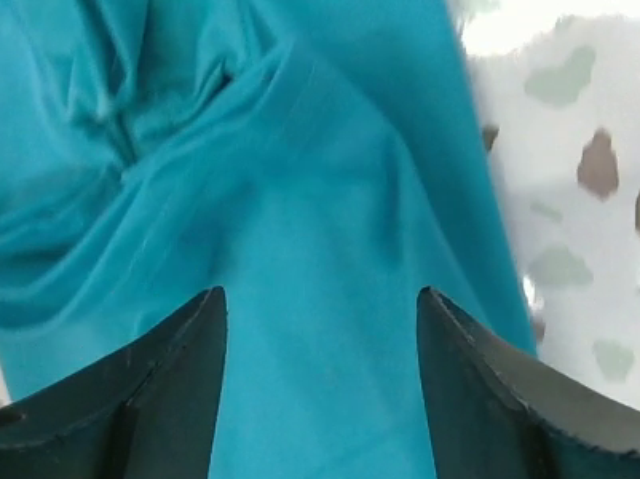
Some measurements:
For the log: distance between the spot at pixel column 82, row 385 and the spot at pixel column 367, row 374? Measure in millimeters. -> 157 millimeters.
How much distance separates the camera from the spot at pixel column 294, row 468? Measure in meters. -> 0.255 meters.
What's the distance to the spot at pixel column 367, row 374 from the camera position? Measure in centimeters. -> 23.4 centimeters.
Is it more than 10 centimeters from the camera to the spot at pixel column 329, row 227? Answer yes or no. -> Yes.
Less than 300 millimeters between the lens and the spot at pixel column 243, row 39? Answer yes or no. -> Yes.
